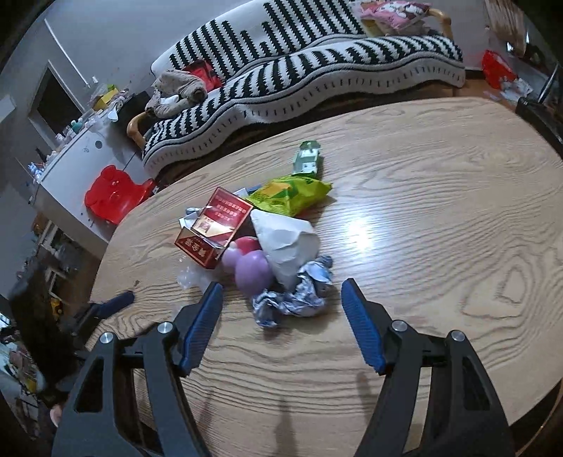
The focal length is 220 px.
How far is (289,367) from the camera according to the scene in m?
0.18

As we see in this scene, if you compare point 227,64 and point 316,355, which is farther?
point 227,64

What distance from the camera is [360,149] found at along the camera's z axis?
0.30m

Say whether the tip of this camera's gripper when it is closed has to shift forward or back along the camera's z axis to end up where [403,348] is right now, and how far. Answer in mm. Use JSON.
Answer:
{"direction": "back", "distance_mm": 68}

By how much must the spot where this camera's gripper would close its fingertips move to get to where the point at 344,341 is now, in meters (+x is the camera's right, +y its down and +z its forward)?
(0.055, 0.064, 0.043)

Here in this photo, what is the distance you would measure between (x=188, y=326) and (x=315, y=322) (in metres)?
0.14

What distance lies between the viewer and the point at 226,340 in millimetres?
217

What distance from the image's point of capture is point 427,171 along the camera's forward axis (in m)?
0.23

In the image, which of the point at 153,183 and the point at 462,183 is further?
the point at 153,183

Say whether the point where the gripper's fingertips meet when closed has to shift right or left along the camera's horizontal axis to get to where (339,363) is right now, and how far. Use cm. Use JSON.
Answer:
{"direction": "right", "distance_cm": 5.0}

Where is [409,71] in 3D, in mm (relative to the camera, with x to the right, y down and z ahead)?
(486, -610, 551)

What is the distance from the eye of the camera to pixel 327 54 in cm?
62.4

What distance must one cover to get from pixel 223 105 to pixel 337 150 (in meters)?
0.65

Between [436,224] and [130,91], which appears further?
[130,91]

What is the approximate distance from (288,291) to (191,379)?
0.565 ft

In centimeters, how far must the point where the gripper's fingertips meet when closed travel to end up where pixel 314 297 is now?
5.8

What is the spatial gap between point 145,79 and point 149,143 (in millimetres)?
807

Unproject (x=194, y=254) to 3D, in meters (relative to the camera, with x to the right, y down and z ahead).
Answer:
(-0.101, 0.027, 0.231)

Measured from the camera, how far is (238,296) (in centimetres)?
24.5

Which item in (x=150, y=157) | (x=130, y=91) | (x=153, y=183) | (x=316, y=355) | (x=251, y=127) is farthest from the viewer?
(x=130, y=91)

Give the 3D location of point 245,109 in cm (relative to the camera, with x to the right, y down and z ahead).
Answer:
(-14.4, -47.1, 73.5)

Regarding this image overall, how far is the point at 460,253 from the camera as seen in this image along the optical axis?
0.535 ft

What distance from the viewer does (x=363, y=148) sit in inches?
11.76

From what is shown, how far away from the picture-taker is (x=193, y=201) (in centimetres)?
40.8

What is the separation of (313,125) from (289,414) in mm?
455

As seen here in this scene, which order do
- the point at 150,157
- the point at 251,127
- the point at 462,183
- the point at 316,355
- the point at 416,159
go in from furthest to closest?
the point at 150,157 → the point at 251,127 → the point at 416,159 → the point at 462,183 → the point at 316,355

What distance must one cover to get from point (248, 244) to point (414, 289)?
6.86 inches
